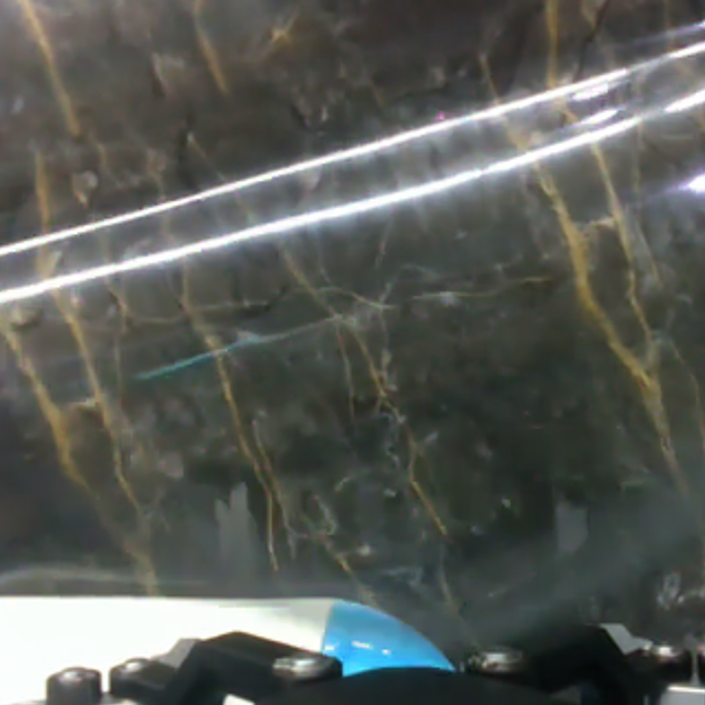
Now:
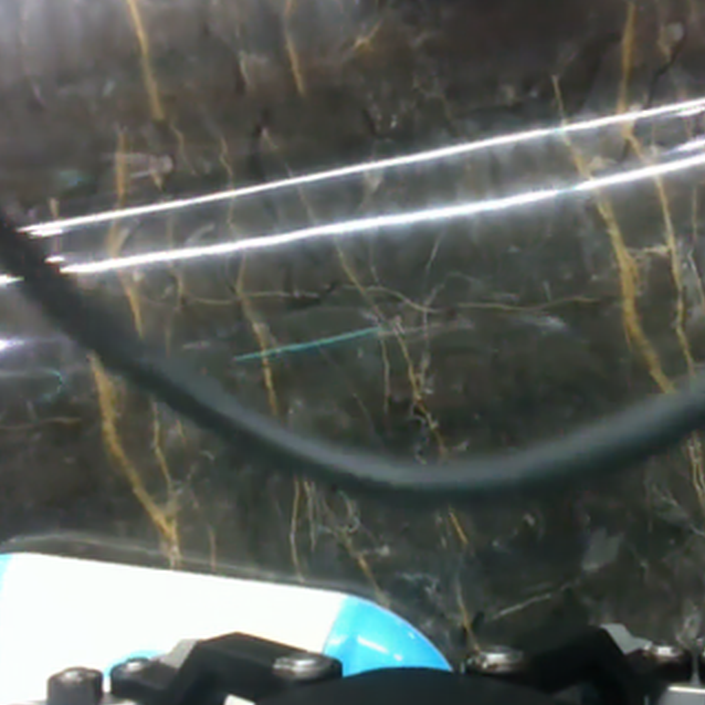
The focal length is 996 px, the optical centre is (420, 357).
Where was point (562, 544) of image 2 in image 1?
[539, 522]
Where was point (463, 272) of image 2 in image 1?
[414, 263]
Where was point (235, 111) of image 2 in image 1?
[156, 117]
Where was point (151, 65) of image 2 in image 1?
[60, 76]
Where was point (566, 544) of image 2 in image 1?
[544, 520]
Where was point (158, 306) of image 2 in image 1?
[102, 330]
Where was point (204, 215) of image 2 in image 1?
[139, 230]
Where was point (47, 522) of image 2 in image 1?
[13, 563]
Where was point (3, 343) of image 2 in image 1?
out of view
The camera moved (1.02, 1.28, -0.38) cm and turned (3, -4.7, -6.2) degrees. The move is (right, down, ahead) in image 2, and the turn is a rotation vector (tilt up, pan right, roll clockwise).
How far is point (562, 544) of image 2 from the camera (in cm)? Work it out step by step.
Match in image 1: (539, 522)
Lens distortion: small
Without the rotation = (539, 522) rotated by (-3, 4.7, 6.2) degrees = (603, 595)
Shift in y = 595 − 544 = 51 px
Pixels from centre = 595 − 357 = 238 px
Depth = (focal length × move down − pixels from centre × move ahead) / shift = (996 × 1.28 − 238 × (-0.38)) / 51 = (1274.88 − (-90.44)) / 51 = 1365.32 / 51 = 26.8 cm
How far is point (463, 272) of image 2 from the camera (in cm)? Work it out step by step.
Match in image 1: (414, 263)
Lens distortion: small
Without the rotation = (414, 263) rotated by (-3, 4.7, 6.2) degrees = (503, 319)
Shift in y = 319 − 272 = 47 px
Pixels from centre = 319 − 357 = -38 px
Depth = (focal length × move down − pixels from centre × move ahead) / shift = (996 × 1.28 − (-38) × (-0.38)) / 47 = (1274.88 − 14.44) / 47 = 1260.44 / 47 = 26.8 cm
